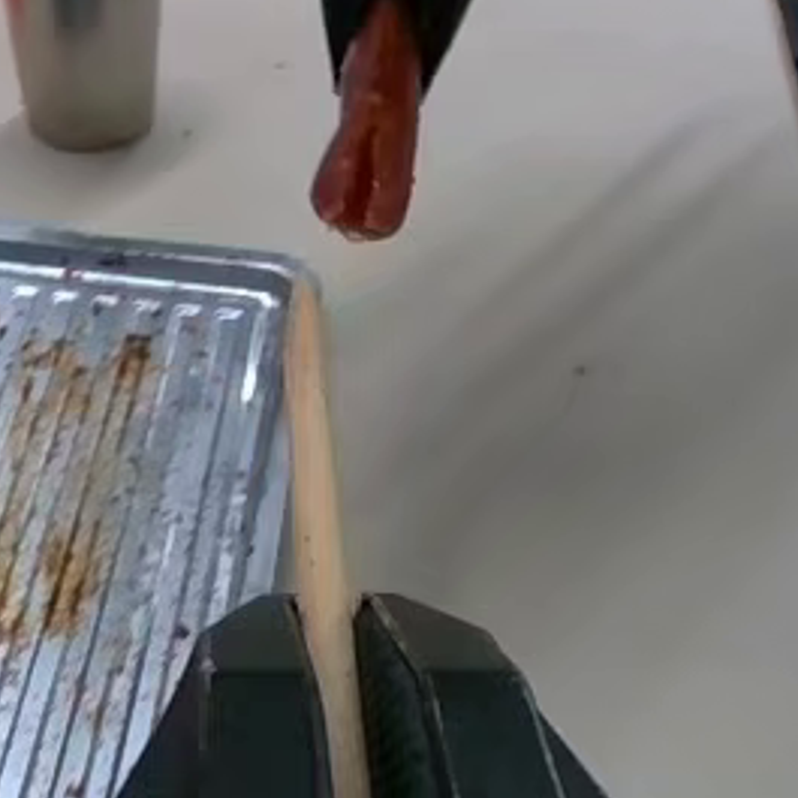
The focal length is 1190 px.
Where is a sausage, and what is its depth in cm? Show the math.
Pixel: (362, 182)
Edge pixels: (342, 104), (415, 122)
Size in the image = sqrt((415 - 342)^2 + (122 - 104)^2) = 75 px
True size: about 1.2 cm
Distance from the camera = focal length * true size / size in the image = 1190 * 1.2 / 75 = 19.0 cm
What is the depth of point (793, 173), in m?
0.408
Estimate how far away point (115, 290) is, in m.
0.352
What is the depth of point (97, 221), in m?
0.380
